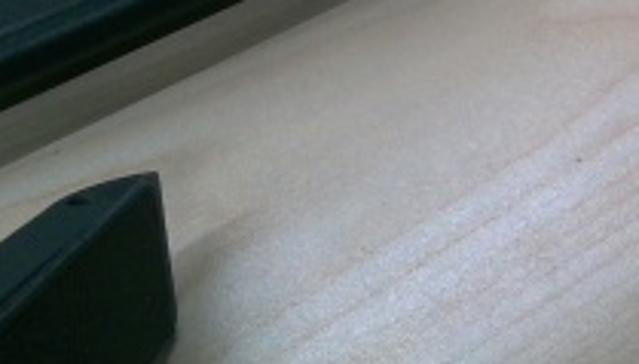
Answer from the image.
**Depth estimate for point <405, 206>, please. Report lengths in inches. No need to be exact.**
6 in, roughly.

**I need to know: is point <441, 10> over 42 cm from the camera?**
no

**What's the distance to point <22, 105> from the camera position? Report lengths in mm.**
177 mm from the camera.

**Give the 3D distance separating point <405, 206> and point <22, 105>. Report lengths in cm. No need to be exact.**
They're about 10 cm apart.

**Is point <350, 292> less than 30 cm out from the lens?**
yes

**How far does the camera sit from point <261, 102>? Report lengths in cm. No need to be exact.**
Close to 17 cm.

